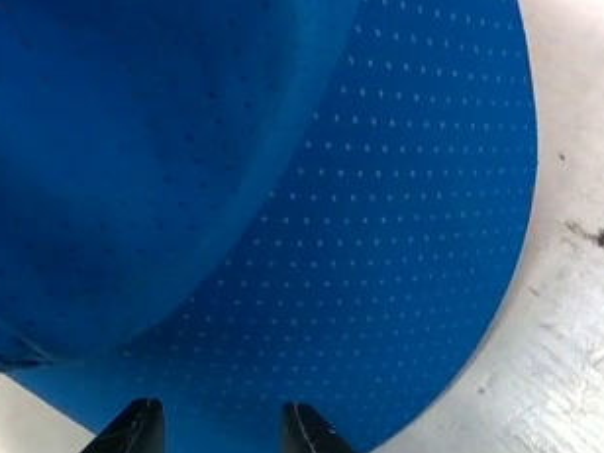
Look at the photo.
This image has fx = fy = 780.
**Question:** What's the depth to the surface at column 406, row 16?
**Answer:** 13 cm

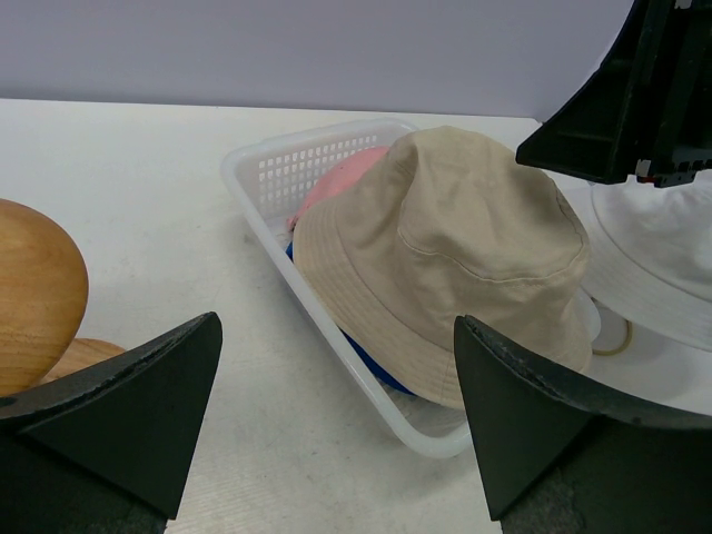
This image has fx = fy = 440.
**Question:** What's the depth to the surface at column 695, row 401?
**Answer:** 54 cm

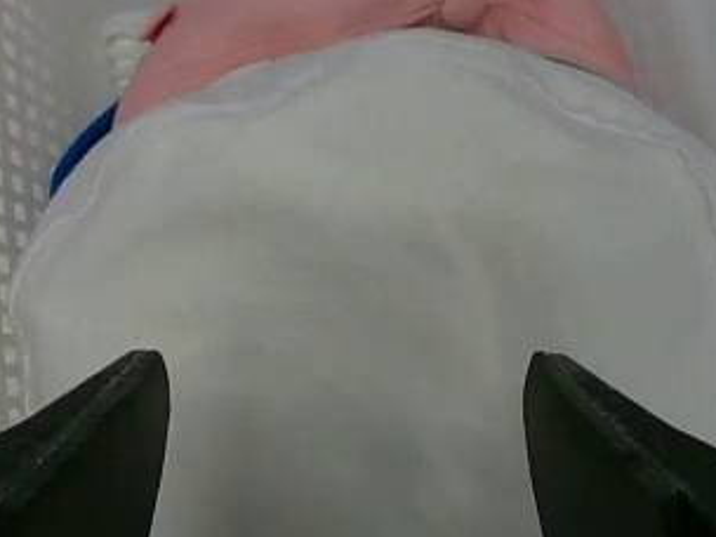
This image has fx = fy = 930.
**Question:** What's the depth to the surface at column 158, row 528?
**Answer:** 17 cm

